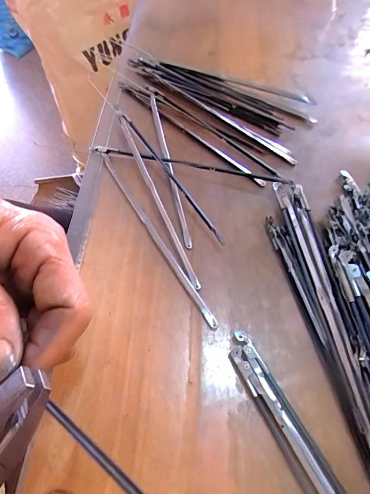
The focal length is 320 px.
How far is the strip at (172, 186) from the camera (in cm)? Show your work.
Edge pixels: (151, 93), (189, 249)
True size ≈ 13.8 cm
Size in pixels = √((189 - 151)² + (249 - 93)²) = 161 px
Depth = focal length · true size / size in pixels = 320 · 13.8 / 161 = 27.4 cm
